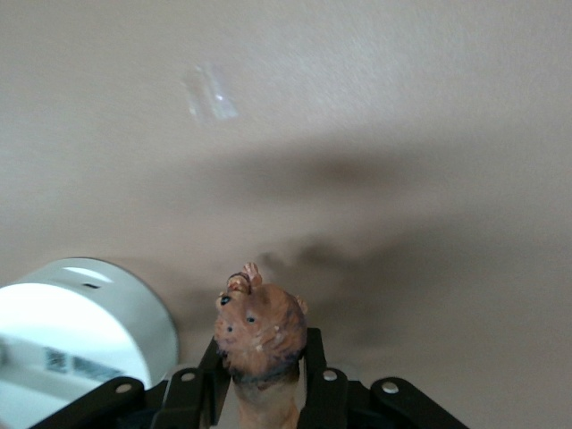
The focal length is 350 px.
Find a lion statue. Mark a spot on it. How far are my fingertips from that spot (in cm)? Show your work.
Where the fingertips would meet: at (267, 349), depth ≈ 16.4 cm
Lion statue: at (258, 340), depth ≈ 12.0 cm
Forward = object depth − fingertip depth = 12.0 − 16.4 = -4.4 cm
Right of the fingertips ≈ 0.0 cm
Down from the fingertips ≈ -2.0 cm
Total distance = √(forward² + right² + down²) = √((-4.4)² + 0.0² + (-2.0)²) = 4.8 cm
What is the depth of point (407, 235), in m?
0.188
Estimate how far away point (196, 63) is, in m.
0.177
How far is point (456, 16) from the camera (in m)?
0.158
